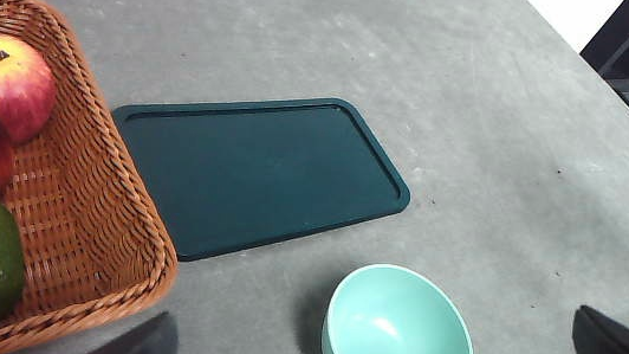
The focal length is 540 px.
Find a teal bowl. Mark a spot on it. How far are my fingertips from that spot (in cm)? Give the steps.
Where the fingertips would meet: pixel (382, 324), depth ≈ 12.3 cm
Teal bowl: pixel (399, 342), depth ≈ 44.5 cm
Ahead = object depth − fingertip depth = 44.5 − 12.3 = 32.2 cm
Right of the fingertips ≈ 1.7 cm
Down from the fingertips ≈ 9.3 cm
Straight-line distance = √(ahead² + right² + down²) = √(32.2² + 1.7² + 9.3²) = 33.6 cm
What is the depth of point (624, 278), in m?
0.67
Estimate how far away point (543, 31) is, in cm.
109.5
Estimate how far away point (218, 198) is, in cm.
46.8
